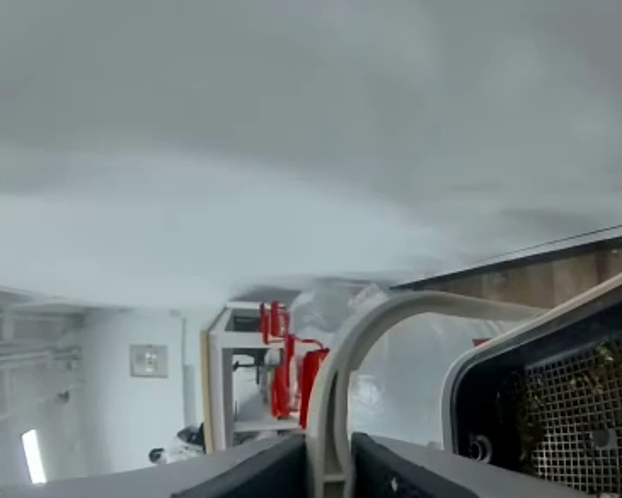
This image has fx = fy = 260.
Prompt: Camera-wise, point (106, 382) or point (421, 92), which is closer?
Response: Point (421, 92).

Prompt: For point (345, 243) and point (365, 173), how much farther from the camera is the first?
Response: Around 8.4 in.

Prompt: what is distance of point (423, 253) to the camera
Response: Around 18.3 in.

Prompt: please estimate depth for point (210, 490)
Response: Around 2.0 in.

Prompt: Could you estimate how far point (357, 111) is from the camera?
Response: Around 7.2 in.

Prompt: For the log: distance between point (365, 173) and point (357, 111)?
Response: Around 3.2 in.

